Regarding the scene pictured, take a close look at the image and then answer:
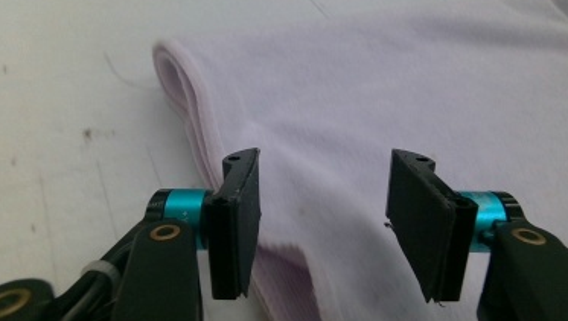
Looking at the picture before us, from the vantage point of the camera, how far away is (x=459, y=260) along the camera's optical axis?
7.1cm

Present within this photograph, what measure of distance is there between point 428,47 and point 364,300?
0.19 m

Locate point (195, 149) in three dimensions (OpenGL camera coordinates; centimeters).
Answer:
(-3.6, 0.4, -13.5)

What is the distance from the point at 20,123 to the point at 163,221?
113mm

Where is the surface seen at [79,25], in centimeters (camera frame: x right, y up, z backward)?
(-11.3, 7.5, -18.5)

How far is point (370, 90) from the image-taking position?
18.9 centimetres

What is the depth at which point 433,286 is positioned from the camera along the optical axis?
0.247ft

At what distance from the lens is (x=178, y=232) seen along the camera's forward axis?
6.8cm

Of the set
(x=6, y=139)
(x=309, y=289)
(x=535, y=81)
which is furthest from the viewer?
(x=535, y=81)

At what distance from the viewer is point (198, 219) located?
0.07 m

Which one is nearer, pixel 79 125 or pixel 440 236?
pixel 440 236

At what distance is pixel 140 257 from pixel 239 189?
0.03 m

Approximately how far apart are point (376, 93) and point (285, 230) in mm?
112

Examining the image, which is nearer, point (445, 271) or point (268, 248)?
point (445, 271)

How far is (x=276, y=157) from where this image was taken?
0.465ft

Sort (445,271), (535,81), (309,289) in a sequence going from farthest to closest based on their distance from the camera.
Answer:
(535,81) > (309,289) > (445,271)

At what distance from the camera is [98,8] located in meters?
0.20

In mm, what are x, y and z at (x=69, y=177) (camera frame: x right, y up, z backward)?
(-83, -6, -129)

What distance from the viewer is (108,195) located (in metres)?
0.13

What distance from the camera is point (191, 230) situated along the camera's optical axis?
6.8cm

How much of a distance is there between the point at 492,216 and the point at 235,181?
0.06 m

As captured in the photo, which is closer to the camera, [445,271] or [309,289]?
[445,271]
